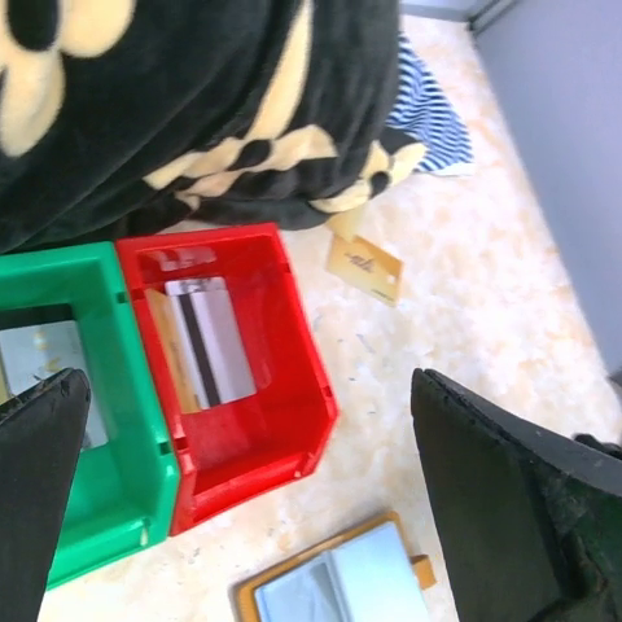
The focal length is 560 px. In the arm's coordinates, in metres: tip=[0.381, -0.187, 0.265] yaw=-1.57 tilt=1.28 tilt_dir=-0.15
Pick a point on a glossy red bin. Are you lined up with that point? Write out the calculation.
Glossy red bin: pixel (252, 441)
Going straight down, the gripper lands at: (69, 466)
Offset right in the picture ≈ 0.133 m
Offset up in the picture ≈ 0.027 m
Picture right, in the arm's axes = (cos(yaw), sin(yaw)) = (cos(-1.57), sin(-1.57)) = (0.001, -1.000)
Picture up, in the arm's axes = (-sin(yaw), cos(yaw)) = (1.000, 0.001)
Move = offset right × picture right + offset up × picture up = 0.133 × (0.001, -1.000) + 0.027 × (1.000, 0.001) = (0.027, -0.133) m
Target = tip + move = (0.381, -0.187) + (0.027, -0.133) = (0.408, -0.320) m
Distance to move = √(0.027² + (-0.133)²) = 0.136 m
Lined up (within 0.02 m)? 0.136 ≥ 0.02, so no
